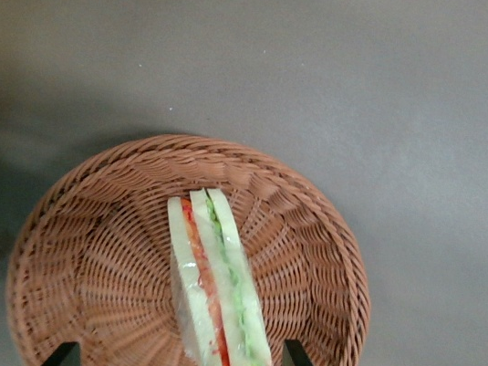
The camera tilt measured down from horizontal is 81 deg.
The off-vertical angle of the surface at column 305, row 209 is 29 deg.
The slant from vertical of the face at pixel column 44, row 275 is 30 deg.
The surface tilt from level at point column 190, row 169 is 60 deg.
